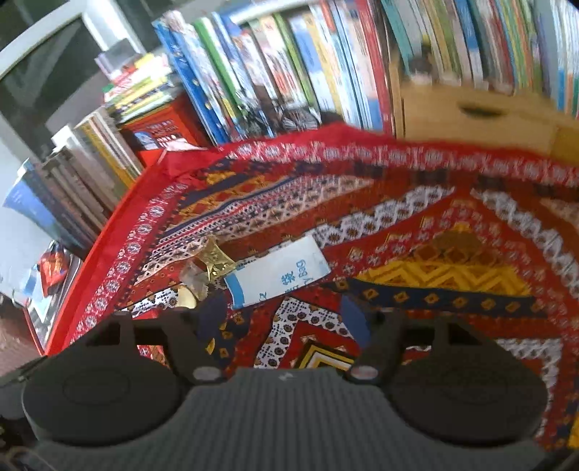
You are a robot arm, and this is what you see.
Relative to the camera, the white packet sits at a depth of 313 millimeters.
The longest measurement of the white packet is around 119 millimeters.
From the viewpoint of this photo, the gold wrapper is 329 millimeters away.
